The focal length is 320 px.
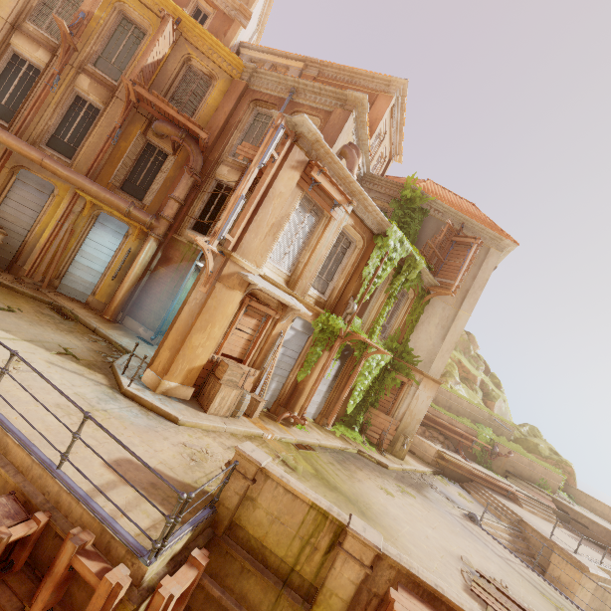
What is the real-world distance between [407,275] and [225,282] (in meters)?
9.49

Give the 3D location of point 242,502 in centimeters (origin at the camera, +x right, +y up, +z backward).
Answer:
(-117, -365, -586)

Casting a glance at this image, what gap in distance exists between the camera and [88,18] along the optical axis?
40.9 ft

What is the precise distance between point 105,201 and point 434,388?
1748 cm

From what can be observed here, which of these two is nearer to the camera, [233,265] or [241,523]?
[241,523]

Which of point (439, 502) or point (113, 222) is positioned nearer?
point (439, 502)

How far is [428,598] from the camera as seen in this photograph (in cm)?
486

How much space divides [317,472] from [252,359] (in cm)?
426

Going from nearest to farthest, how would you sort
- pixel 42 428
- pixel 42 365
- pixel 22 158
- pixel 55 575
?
pixel 55 575 < pixel 42 428 < pixel 42 365 < pixel 22 158

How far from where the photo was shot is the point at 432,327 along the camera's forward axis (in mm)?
17043

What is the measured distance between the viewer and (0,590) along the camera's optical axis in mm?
4034

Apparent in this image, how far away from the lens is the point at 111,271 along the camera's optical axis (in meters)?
14.2

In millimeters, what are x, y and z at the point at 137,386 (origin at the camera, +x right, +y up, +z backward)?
(-4631, -2245, -8812)

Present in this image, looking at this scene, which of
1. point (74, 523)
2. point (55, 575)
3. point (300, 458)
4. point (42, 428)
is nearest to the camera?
point (55, 575)

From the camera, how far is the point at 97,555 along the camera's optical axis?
412 centimetres

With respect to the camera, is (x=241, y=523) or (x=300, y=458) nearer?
(x=241, y=523)

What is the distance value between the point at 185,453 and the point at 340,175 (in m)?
9.56

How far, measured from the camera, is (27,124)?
40.9ft

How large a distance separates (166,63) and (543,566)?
2788cm

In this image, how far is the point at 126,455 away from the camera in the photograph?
6075mm

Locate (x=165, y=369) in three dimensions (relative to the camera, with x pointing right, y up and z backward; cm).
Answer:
(-399, -184, -912)

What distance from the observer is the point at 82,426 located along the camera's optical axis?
490 centimetres

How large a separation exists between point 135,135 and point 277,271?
9.31 m
